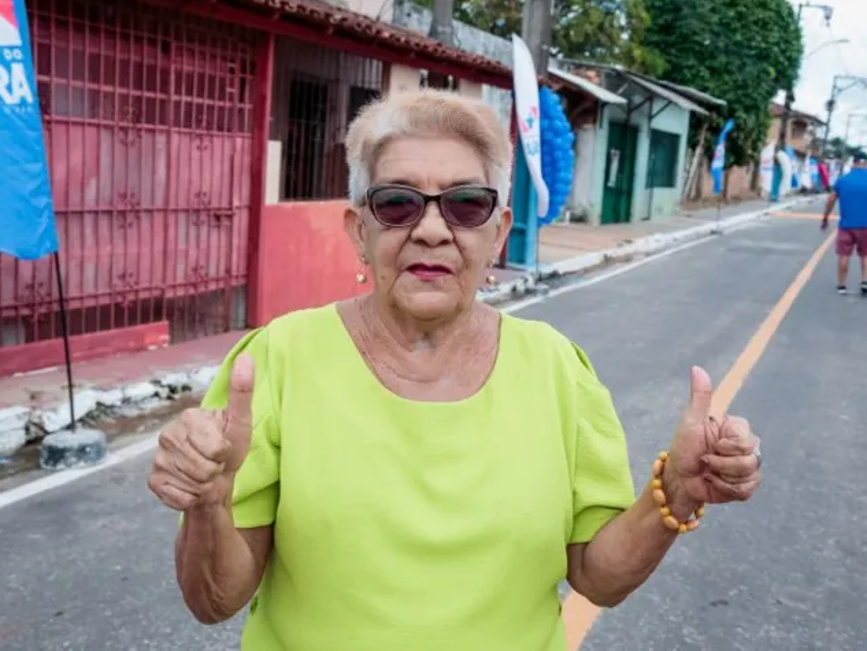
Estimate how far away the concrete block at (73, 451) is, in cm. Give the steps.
Edge pixels: (39, 453), (107, 443)
True span ≈ 36.1 cm
Span in the image = √((107 - 39)² + (453 - 443)²) = 69 px
Focal length ≈ 930 px
Depth = focal length · true span / span in the image = 930 · 36.1 / 69 = 486.6 cm
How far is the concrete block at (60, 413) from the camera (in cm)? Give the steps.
Edge pixels: (30, 428), (98, 393)
True span ≈ 44.4 cm
Span in the image = √((98 - 30)² + (428 - 393)²) = 76 px
Depth = focal length · true span / span in the image = 930 · 44.4 / 76 = 543.3 cm
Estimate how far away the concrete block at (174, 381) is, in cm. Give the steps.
Edge pixels: (161, 383), (190, 383)
True span ≈ 20.0 cm
Span in the image = 190 - 161 = 29 px
Depth = focal length · true span / span in the image = 930 · 20.0 / 29 = 641.4 cm
